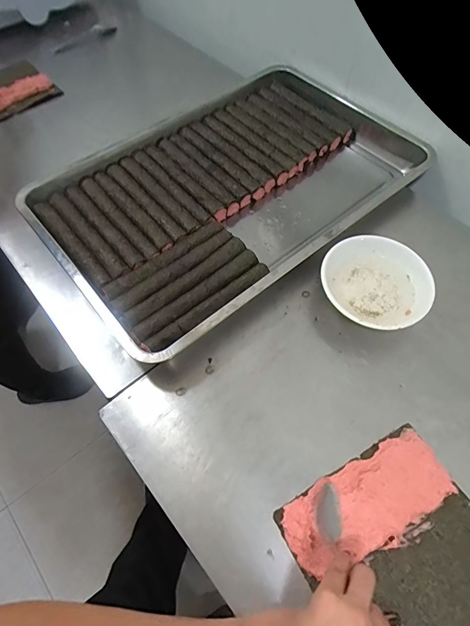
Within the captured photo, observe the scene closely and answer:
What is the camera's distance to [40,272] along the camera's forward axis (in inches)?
21.75

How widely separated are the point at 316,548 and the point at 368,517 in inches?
2.51

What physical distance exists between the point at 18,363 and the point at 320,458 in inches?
39.69

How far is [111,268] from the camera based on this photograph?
20.61 inches

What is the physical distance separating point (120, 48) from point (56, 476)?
1.179m

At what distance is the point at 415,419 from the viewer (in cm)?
45.3

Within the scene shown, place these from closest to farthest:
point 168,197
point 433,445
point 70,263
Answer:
point 433,445 < point 70,263 < point 168,197

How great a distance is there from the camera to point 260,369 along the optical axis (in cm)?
48.3

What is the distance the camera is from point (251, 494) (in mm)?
412

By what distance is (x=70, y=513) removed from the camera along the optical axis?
43.73 inches

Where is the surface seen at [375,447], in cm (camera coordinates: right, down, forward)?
(16.4, 15.7, 43.7)

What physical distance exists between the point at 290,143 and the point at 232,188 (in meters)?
0.144

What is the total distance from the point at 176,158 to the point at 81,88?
1.171 ft

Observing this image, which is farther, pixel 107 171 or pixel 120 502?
pixel 120 502

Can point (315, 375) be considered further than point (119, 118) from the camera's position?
No

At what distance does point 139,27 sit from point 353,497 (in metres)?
1.061

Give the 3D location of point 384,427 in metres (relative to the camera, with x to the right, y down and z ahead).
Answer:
(0.178, 0.137, 0.448)

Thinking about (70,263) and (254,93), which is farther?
(254,93)

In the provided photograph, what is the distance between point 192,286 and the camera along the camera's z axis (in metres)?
0.512

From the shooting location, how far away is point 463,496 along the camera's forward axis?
0.408 metres

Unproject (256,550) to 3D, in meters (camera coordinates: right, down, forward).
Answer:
(0.022, 0.245, 0.387)

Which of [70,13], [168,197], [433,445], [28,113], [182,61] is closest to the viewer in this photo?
[433,445]

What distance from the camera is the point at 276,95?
2.404 ft
